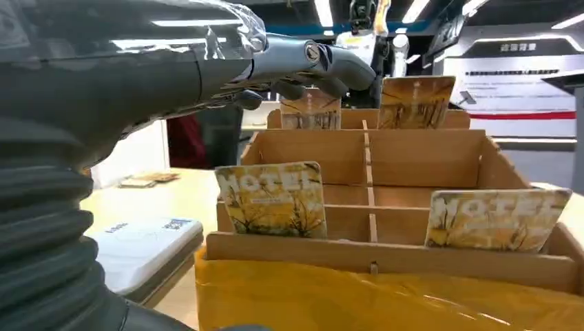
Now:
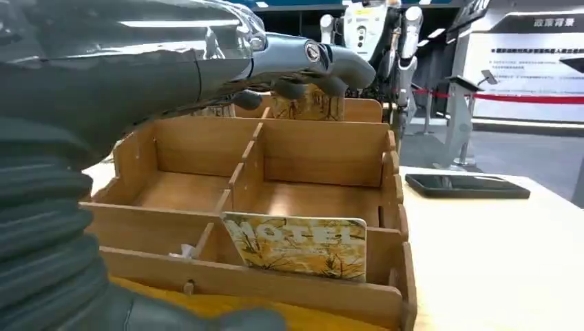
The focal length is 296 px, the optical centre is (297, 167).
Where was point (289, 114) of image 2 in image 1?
[392, 125]
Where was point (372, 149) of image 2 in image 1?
[470, 152]
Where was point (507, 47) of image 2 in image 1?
[479, 70]
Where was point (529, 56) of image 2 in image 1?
[500, 77]
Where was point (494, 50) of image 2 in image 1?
[467, 73]
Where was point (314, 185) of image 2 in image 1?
[413, 188]
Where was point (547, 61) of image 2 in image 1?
[516, 82]
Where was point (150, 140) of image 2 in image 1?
[256, 153]
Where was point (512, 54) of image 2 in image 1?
[484, 76]
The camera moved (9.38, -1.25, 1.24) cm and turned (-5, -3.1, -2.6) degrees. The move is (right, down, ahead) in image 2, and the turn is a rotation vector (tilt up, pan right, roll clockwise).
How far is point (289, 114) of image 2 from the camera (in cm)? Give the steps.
Match in image 1: (392, 125)
Lens distortion: small
With the camera's turn undone = (392, 125) rotated by (5, 3.1, 2.6) degrees = (414, 102)
Shift in x = 414 − 289 = 125 px
Pixels from centre = 414 − 297 = 117 px
Depth = (focal length × move right − pixels from centre × move ahead) / shift = (296 × 9.38 − 117 × 1.24) / 125 = (2776.48 − 145.08) / 125 = 2631.4 / 125 = 21.1 cm
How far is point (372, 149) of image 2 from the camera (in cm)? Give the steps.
Match in image 1: (470, 152)
Lens distortion: small
With the camera's turn undone = (470, 152) rotated by (5, 3.1, 2.6) degrees = (495, 134)
Shift in x = 495 − 372 = 123 px
Pixels from centre = 495 − 297 = 198 px
Depth = (focal length × move right − pixels from centre × move ahead) / shift = (296 × 9.38 − 198 × 1.24) / 123 = (2776.48 − 245.52) / 123 = 2530.96 / 123 = 20.6 cm
